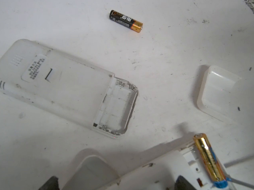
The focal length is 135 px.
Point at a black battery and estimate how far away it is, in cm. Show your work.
Location: (125, 21)
Endpoints: (109, 14), (141, 28)
Size in the image = sqrt((141 - 109)^2 + (28 - 14)^2) = 35 px
Actual size: about 4.3 cm
Depth = focal length * actual size / size in the image = 135 * 4.3 / 35 = 16.6 cm
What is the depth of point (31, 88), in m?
0.12
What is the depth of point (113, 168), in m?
0.11
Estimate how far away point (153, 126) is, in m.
0.13
